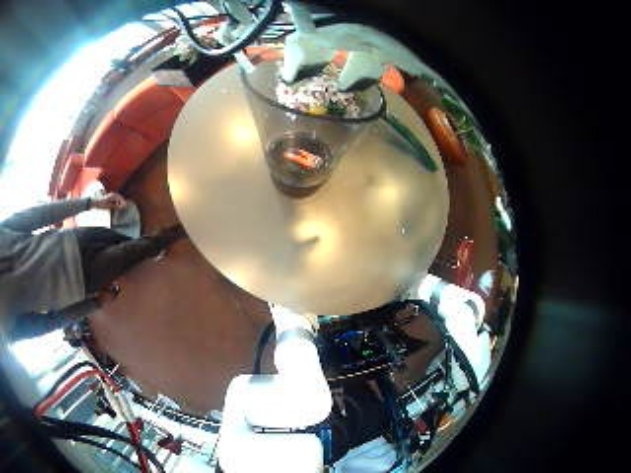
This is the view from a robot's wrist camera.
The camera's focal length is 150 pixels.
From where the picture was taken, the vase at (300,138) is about 10 centimetres away.
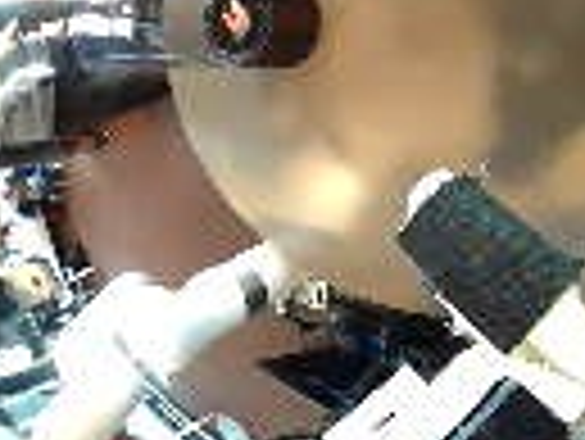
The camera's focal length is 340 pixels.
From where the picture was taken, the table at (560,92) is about 24 centimetres away.
